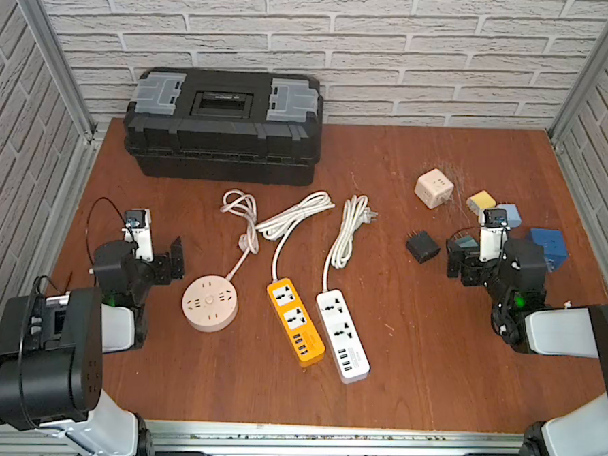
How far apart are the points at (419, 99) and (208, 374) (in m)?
0.782
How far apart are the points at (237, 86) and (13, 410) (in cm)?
75.1
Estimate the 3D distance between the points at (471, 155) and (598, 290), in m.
0.396
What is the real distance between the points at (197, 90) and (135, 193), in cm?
27.2
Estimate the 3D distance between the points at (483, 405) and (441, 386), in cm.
7.2
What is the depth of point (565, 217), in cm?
107.7
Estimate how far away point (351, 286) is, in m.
0.968
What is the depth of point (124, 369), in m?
0.866
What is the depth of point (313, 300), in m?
0.923
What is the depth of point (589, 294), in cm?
96.4
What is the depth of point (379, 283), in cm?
96.9
